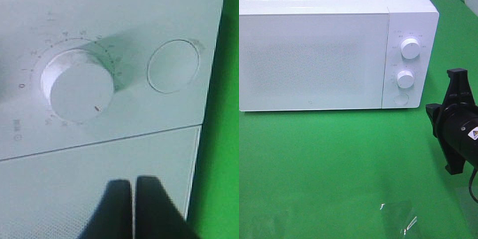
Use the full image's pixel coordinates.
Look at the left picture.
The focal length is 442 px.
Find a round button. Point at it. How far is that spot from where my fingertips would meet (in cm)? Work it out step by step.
Where the fingertips would meet: pixel (124, 211), depth ≈ 12.0 cm
Round button: pixel (174, 64), depth ≈ 25.6 cm
Ahead = object depth − fingertip depth = 25.6 − 12.0 = 13.6 cm
Right of the fingertips ≈ 2.9 cm
Down from the fingertips ≈ -5.0 cm
Straight-line distance = √(ahead² + right² + down²) = √(13.6² + 2.9² + (-5.0)²) = 14.8 cm
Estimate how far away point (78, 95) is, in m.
0.229
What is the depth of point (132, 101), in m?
0.260
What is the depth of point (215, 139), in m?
0.300
